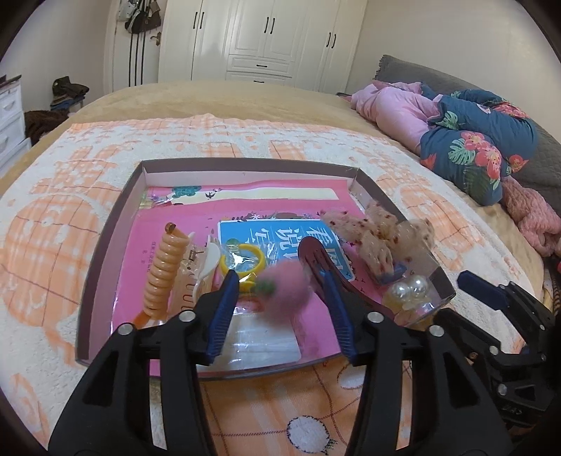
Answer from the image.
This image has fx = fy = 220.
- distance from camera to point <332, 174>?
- 298 mm
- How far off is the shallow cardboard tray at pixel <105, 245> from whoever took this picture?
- 130 mm
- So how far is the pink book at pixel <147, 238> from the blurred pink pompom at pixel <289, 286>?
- 142 mm
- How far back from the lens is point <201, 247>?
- 146 mm
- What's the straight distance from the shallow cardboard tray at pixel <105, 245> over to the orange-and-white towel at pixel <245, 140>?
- 310 mm
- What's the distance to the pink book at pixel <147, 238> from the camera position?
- 180 mm
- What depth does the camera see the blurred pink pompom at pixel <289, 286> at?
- 140 mm
